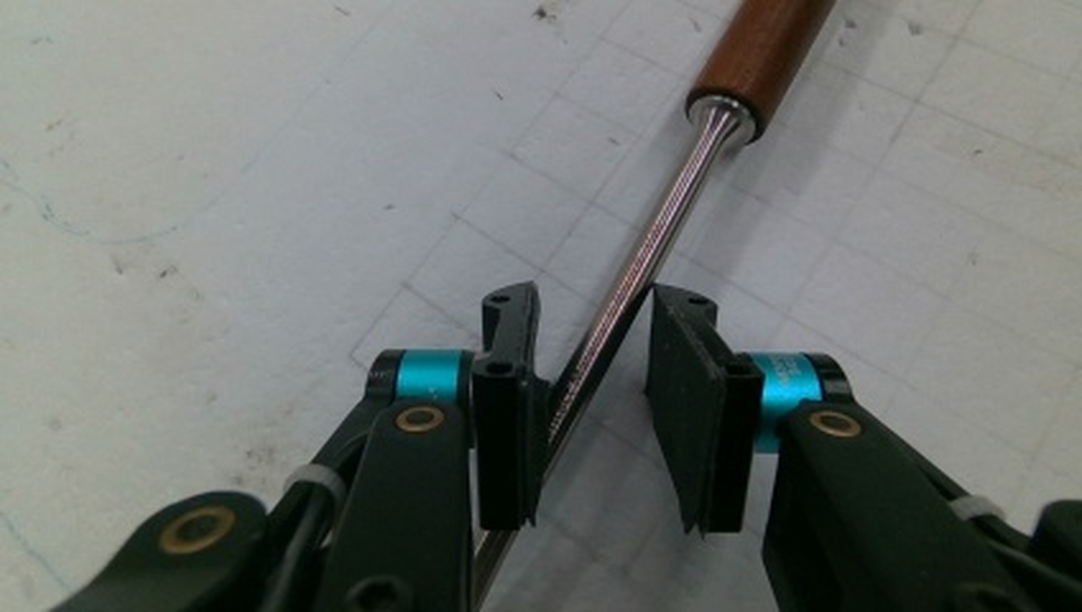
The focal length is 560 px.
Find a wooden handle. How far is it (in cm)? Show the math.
Location: (756, 57)
Opposite edges: (726, 35), (795, 73)
Size in the image = √((795 − 726)² + (73 − 35)²) = 79 px
Actual size ≈ 1.6 cm
Depth = focal length × actual size / size in the image = 560 × 1.6 / 79 = 11.3 cm
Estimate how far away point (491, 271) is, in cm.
12.3
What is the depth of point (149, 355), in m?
0.127
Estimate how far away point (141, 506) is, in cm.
11.6
